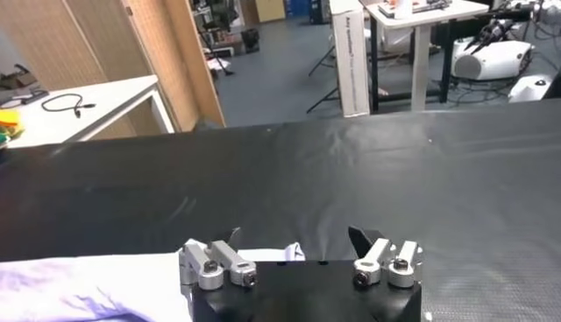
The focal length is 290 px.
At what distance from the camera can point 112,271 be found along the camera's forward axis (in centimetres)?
33.6

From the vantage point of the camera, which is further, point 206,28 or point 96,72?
point 206,28

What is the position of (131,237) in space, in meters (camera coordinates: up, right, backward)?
(-0.098, -0.206, -0.392)

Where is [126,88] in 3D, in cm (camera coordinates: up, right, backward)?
(30.7, -61.9, -113.8)

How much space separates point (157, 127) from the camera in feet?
7.289

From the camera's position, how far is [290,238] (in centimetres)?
33.6

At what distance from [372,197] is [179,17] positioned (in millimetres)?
2140

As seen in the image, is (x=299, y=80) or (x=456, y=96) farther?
(x=299, y=80)

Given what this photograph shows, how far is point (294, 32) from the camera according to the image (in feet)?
17.836

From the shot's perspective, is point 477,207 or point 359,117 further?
point 359,117

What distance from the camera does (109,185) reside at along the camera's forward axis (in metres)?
0.520

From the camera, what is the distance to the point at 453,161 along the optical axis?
1.272ft

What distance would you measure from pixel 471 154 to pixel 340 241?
9.04 inches

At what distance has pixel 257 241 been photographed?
342mm

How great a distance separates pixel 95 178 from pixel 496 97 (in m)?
2.479

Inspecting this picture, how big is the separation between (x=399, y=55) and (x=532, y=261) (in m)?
3.262

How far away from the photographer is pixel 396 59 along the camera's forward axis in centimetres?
313.1
